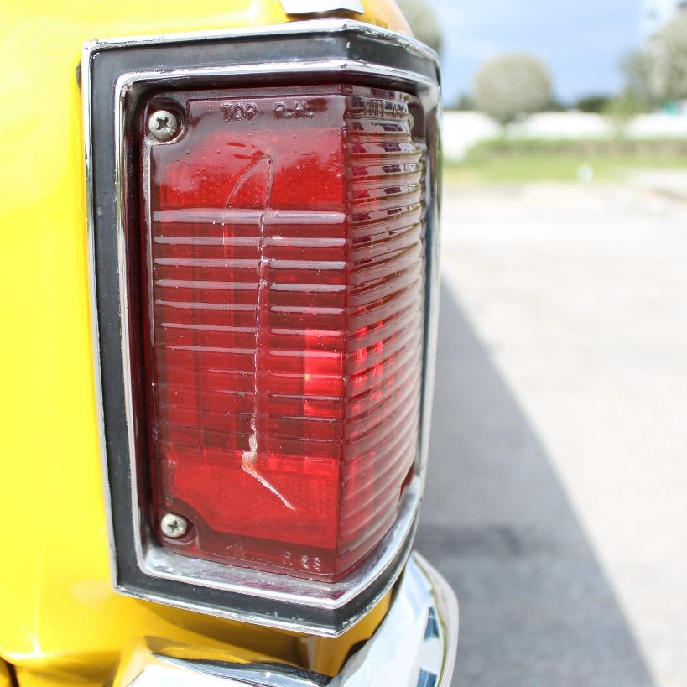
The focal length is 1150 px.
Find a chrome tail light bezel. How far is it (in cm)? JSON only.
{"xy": [110, 299], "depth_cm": 52.6}
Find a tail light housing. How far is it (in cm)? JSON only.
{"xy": [262, 313], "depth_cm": 52.7}
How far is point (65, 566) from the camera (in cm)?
53.0
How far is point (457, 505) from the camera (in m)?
0.632
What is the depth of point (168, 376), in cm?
52.9
